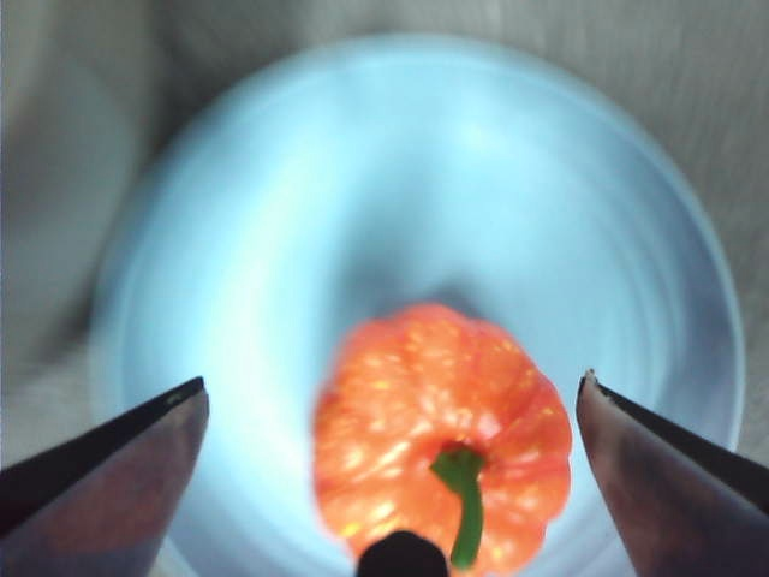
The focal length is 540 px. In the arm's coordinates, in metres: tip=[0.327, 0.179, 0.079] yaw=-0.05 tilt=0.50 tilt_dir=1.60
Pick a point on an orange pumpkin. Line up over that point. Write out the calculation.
Orange pumpkin: at (441, 427)
Going straight down, the gripper lands at: (394, 389)
Error right in the image ≈ 0.012 m
Error up in the image ≈ -0.008 m
Image right, in the arm's axes = (cos(yaw), sin(yaw)) = (cos(-0.05), sin(-0.05)) = (0.999, -0.050)
Image up, in the arm's axes = (-sin(yaw), cos(yaw)) = (0.050, 0.999)
Move = error right × image right + error up × image up = 0.012 × (0.999, -0.050) + (-0.008) × (0.050, 0.999) = (0.012, -0.009) m
Goal = tip + move = (0.327, 0.179) + (0.012, -0.009) = (0.339, 0.170) m
Distance to move = √(0.012² + (-0.009)²) = 0.015 m
Lined up already (within 0.02 m)? 0.015 < 0.02, so yes
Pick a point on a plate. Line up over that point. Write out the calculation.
Plate: at (375, 174)
Going straight down, the gripper lands at: (394, 389)
Error right in the image ≈ -0.009 m
Error up in the image ≈ 0.075 m
Image right, in the arm's axes = (cos(yaw), sin(yaw)) = (cos(-0.05), sin(-0.05)) = (0.999, -0.050)
Image up, in the arm's axes = (-sin(yaw), cos(yaw)) = (0.050, 0.999)
Move = error right × image right + error up × image up = -0.009 × (0.999, -0.050) + 0.075 × (0.050, 0.999) = (-0.005, 0.075) m
Goal = tip + move = (0.327, 0.179) + (-0.005, 0.075) = (0.322, 0.254) m
Distance to move = √((-0.005)² + 0.075²) = 0.075 m
Lined up already (within 0.02 m)? 0.075 ≥ 0.02, so no
